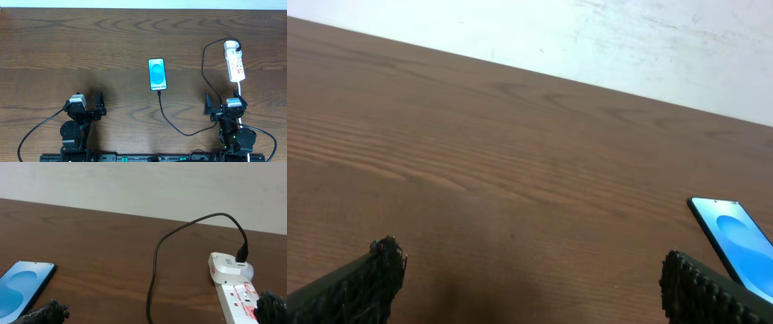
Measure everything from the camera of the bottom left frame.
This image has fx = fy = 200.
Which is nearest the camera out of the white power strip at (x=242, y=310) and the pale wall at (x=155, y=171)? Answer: the white power strip
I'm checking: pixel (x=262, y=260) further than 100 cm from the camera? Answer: nope
